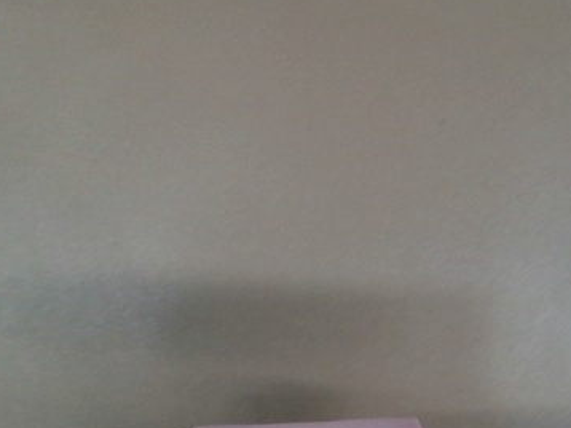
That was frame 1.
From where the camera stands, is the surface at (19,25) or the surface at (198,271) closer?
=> the surface at (198,271)
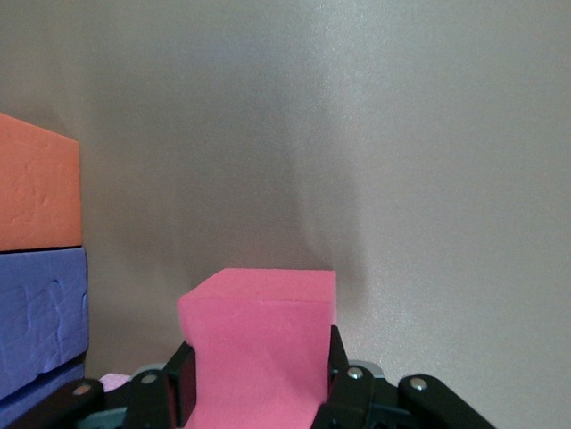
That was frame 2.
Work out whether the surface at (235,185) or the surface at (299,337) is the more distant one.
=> the surface at (235,185)
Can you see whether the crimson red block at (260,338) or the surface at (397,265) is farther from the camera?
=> the surface at (397,265)
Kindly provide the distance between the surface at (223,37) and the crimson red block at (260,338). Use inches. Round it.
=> around 6 inches
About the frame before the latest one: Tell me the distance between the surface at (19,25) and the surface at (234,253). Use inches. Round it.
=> around 6 inches
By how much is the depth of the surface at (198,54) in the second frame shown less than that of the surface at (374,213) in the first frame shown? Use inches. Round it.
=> 3 inches
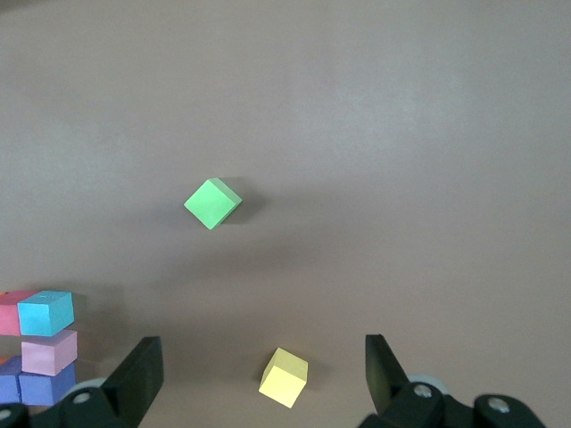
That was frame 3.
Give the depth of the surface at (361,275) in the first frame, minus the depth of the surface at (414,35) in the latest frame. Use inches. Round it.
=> -11 inches
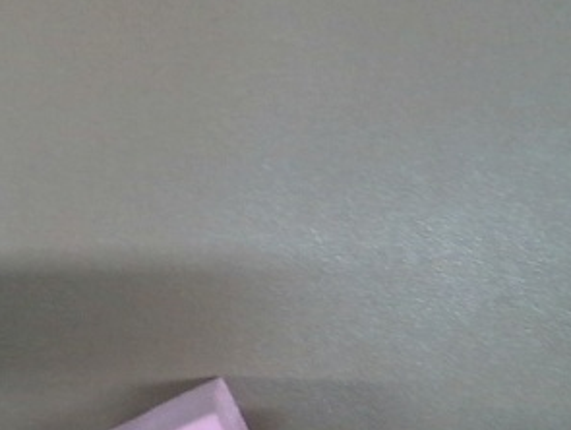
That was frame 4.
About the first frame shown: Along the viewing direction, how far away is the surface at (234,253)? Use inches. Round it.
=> around 11 inches
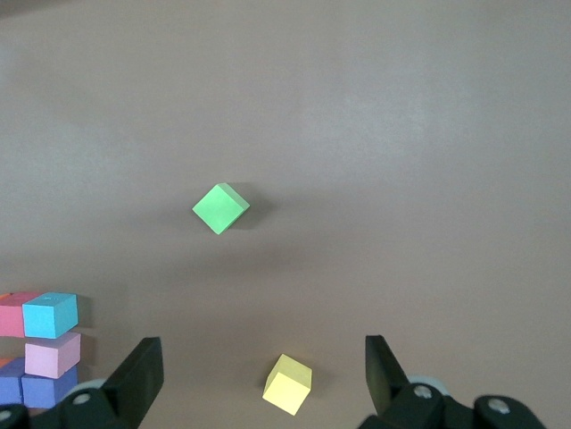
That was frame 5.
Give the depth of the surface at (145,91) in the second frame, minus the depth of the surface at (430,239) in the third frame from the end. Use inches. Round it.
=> -15 inches
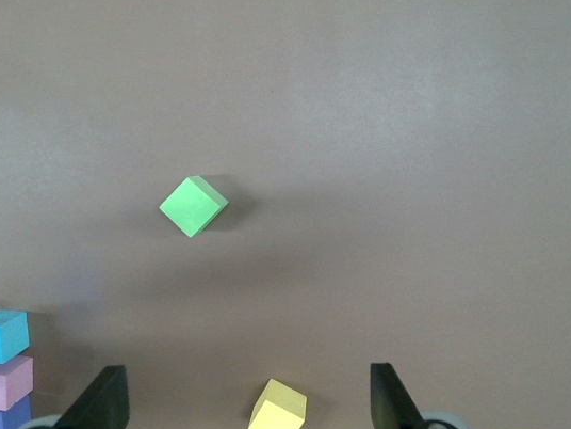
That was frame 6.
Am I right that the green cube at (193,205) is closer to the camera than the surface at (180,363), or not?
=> yes
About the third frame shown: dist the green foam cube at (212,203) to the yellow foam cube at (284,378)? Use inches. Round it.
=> around 13 inches
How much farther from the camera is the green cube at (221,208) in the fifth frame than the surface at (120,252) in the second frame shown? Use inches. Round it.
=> 14 inches
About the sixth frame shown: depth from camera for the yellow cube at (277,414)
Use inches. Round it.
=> around 23 inches
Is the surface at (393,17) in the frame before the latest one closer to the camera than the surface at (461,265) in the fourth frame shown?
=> no
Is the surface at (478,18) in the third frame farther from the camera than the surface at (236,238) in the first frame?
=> yes
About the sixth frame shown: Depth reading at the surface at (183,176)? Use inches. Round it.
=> around 24 inches
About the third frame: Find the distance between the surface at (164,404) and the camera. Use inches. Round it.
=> around 27 inches
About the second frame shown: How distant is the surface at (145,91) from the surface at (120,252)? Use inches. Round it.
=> around 4 inches
